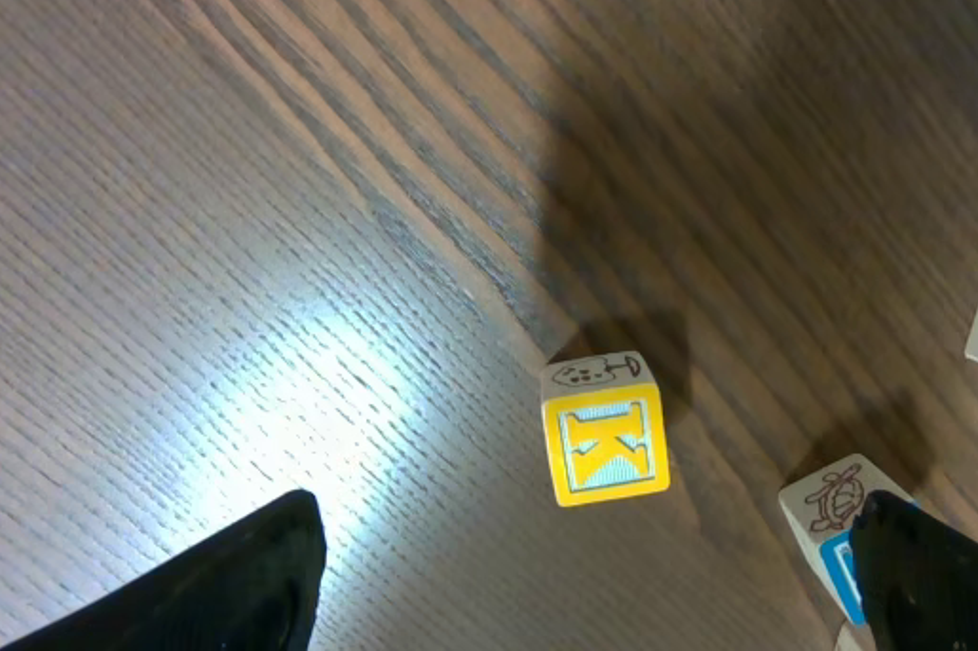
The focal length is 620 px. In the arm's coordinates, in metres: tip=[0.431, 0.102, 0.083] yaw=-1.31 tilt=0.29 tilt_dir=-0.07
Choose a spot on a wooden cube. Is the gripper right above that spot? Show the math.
Wooden cube: at (602, 410)
Where the gripper would land: (556, 403)
Gap right in the picture: about 0.012 m
Gap up in the picture: about -0.002 m
Picture right, in the arm's axes = (cos(yaw), sin(yaw)) = (cos(-1.31), sin(-1.31)) = (0.258, -0.966)
Picture up, in the arm's axes = (-sin(yaw), cos(yaw)) = (0.966, 0.258)
Move = gap right * picture right + gap up * picture up = 0.012 * (0.258, -0.966) + (-0.002) * (0.966, 0.258) = (0.001, -0.012) m
Target = tip + move = (0.431, 0.102) + (0.001, -0.012) = (0.432, 0.090) m
Distance to move = sqrt(0.001^2 + (-0.012)^2) = 0.012 m
Lined up (within 0.02 m)? 0.012 < 0.02, so yes
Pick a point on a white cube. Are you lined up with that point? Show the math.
White cube: at (821, 500)
Where the gripper would land: (556, 403)
Gap right in the picture: about 0.080 m
Gap up in the picture: about -0.038 m
Picture right, in the arm's axes = (cos(yaw), sin(yaw)) = (cos(-1.31), sin(-1.31)) = (0.258, -0.966)
Picture up, in the arm's axes = (-sin(yaw), cos(yaw)) = (0.966, 0.258)
Move = gap right * picture right + gap up * picture up = 0.080 * (0.258, -0.966) + (-0.038) * (0.966, 0.258) = (-0.016, -0.087) m
Target = tip + move = (0.431, 0.102) + (-0.016, -0.087) = (0.415, 0.015) m
Distance to move = sqrt((-0.016)^2 + (-0.087)^2) = 0.088 m
Lined up (within 0.02 m)? 0.088 >= 0.02, so no
